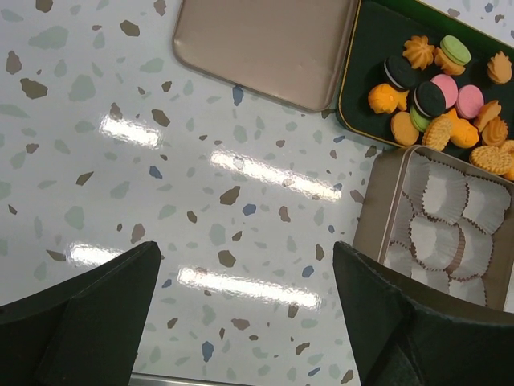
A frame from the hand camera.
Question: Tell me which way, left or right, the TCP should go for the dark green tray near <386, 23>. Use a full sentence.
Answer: Relative to the end effector, the dark green tray near <386, 23> falls on the right.

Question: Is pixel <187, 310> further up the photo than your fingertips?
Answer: No.

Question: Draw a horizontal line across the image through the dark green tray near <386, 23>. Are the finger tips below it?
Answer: Yes.

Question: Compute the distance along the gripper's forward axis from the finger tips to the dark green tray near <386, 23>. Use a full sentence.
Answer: Measured along the approach axis, the fingertips are short of the dark green tray near <386, 23> by 33.9 centimeters.

